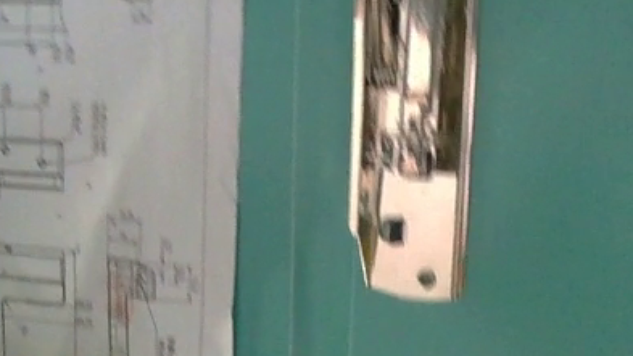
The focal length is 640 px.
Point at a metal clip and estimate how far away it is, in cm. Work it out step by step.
Pixel: (414, 53)
Opposite edges: (352, 64), (475, 67)
Apparent size = sqrt((475 - 352)^2 + (67 - 64)^2) = 123 px
Actual size ≈ 3.4 cm
Distance from the camera = focal length * actual size / apparent size = 640 * 3.4 / 123 = 17.7 cm
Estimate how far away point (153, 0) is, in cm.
20.6
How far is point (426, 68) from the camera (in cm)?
17.5
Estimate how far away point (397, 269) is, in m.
0.19
